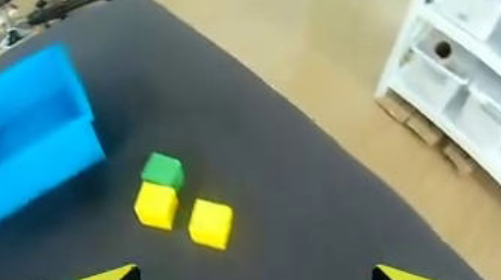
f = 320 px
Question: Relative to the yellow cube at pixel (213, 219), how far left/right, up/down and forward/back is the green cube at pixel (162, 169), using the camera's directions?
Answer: 5.4 centimeters to the left; 4.1 centimeters up; 2.5 centimeters forward

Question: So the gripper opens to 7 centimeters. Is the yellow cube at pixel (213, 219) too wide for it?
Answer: no

